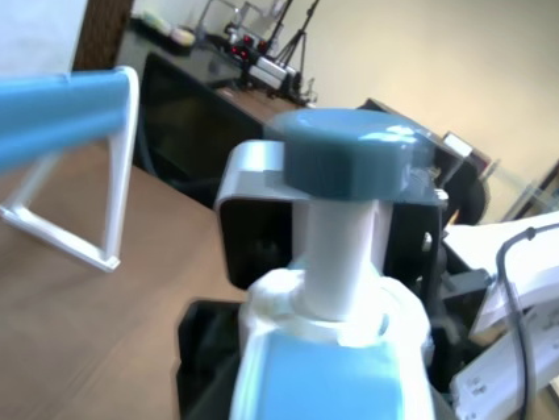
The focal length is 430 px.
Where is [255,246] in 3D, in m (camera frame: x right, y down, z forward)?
(-0.007, 0.012, 0.134)

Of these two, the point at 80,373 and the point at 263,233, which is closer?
the point at 263,233

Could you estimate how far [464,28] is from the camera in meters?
3.026

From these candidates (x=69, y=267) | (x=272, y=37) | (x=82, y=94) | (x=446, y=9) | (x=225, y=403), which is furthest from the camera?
(x=446, y=9)

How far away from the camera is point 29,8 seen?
2.473 ft

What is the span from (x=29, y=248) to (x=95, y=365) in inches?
8.45

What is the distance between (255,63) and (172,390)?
1.975 m

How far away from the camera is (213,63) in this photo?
209.4cm

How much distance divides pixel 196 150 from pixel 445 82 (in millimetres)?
2435

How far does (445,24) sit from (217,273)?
2.977 metres

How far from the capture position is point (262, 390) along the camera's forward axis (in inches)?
2.52

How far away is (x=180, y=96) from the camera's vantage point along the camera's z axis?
1.355 m

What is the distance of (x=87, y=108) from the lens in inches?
18.40

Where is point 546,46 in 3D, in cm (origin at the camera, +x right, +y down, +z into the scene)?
(195.9, -119.6, 300.2)

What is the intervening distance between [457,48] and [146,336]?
3.197m

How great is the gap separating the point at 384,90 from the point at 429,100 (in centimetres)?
35.5

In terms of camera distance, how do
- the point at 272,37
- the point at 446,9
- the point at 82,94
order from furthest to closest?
the point at 446,9 → the point at 272,37 → the point at 82,94

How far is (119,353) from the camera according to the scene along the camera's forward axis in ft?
1.751

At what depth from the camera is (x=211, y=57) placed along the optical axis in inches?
88.13

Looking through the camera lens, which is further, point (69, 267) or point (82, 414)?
point (69, 267)

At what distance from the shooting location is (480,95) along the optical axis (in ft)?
10.265

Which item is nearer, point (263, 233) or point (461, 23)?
point (263, 233)

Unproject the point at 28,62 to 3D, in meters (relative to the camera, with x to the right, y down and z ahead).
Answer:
(-0.461, -0.271, 0.816)
